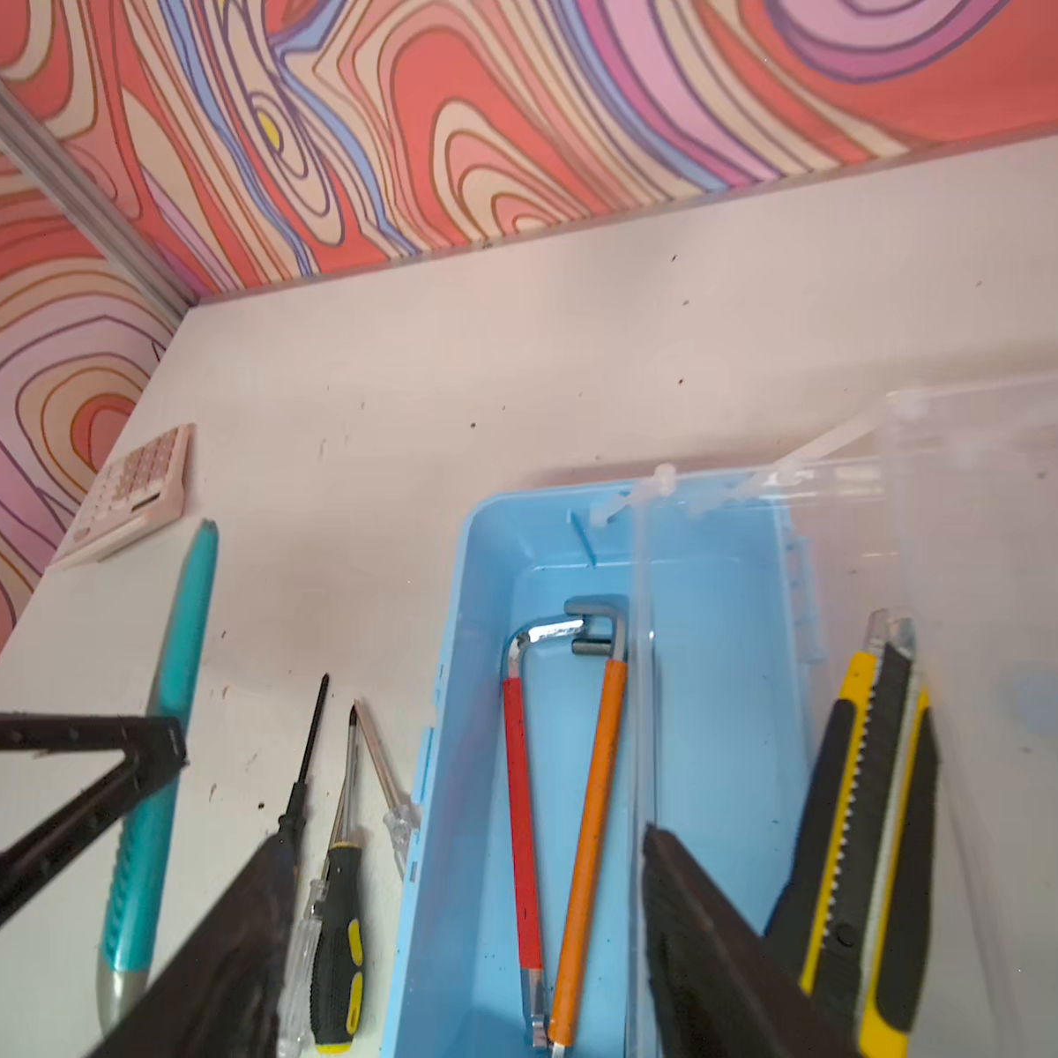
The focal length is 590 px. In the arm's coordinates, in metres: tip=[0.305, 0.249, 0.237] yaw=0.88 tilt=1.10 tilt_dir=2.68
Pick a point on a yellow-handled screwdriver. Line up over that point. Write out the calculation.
Yellow-handled screwdriver: pixel (335, 986)
Where the gripper would land: (656, 914)
Offset right in the picture ~ -0.155 m
Offset up in the picture ~ -0.024 m
Picture right, in the arm's axes = (cos(yaw), sin(yaw)) = (cos(0.88), sin(0.88)) = (0.637, 0.771)
Picture up, in the arm's axes = (-sin(yaw), cos(yaw)) = (-0.771, 0.637)
Move = offset right * picture right + offset up * picture up = -0.155 * (0.637, 0.771) + (-0.024) * (-0.771, 0.637) = (-0.080, -0.135) m
Goal = tip + move = (0.305, 0.249) + (-0.080, -0.135) = (0.225, 0.114) m
Length of the move = sqrt((-0.080)**2 + (-0.135)**2) = 0.157 m
Already lined up (within 0.02 m)? 0.157 >= 0.02, so no
